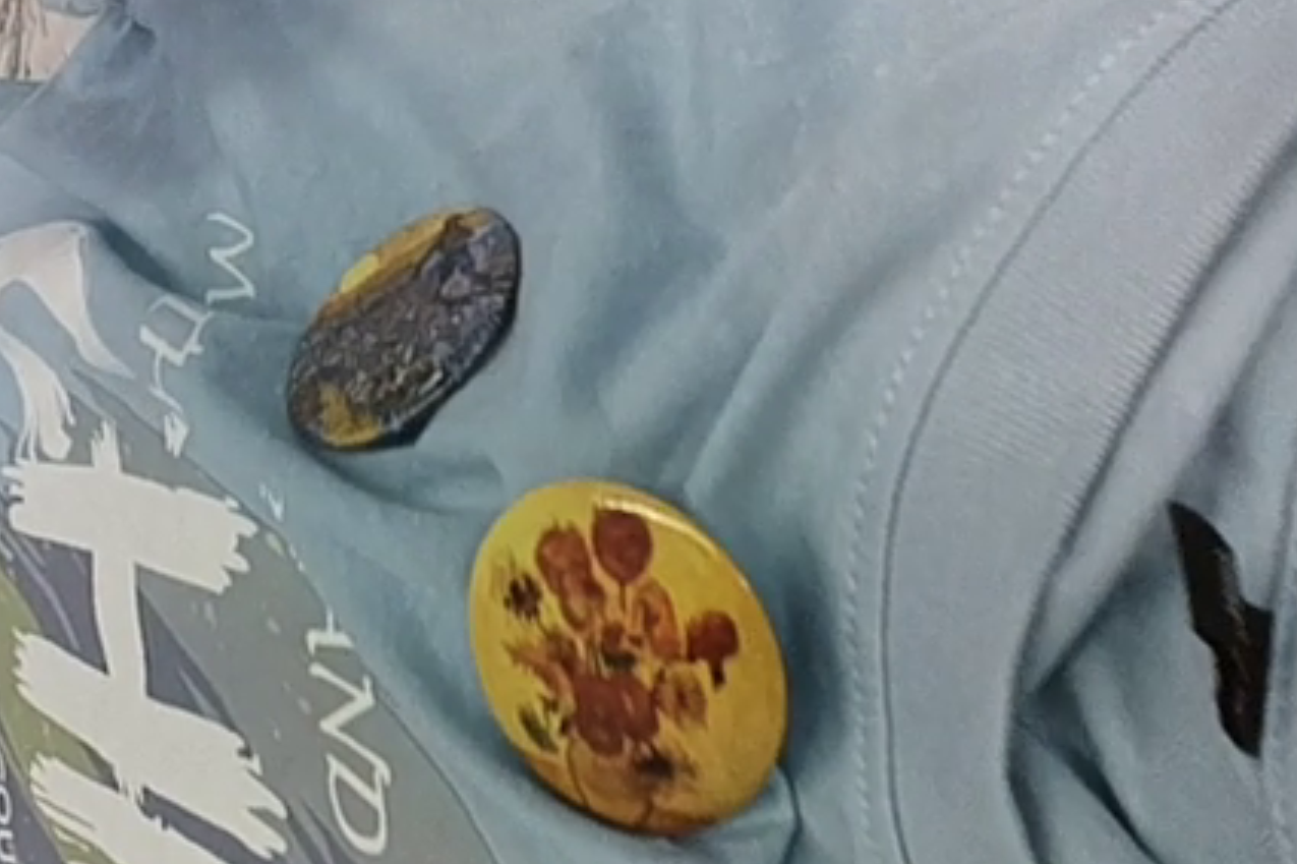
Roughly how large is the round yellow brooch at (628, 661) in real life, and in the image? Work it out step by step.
Real size ≈ 4.2 cm
Endpoints: (569, 485), (685, 832)
Size in pixels = √((685 − 569)² + (832 − 485)²) = 366 px
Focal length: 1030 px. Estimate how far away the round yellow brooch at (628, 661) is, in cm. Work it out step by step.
Distance from the camera = focal length × real size ÷ size in pixels = 1030 × 4.2 ÷ 366 = 11.8 cm
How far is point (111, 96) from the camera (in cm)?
22.6
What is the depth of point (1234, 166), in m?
0.082
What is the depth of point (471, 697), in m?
0.146
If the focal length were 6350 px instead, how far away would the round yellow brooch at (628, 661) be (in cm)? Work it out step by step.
Distance from the camera = focal length × real size ÷ size in pixels = 6350 × 4.2 ÷ 366 = 72.9 cm
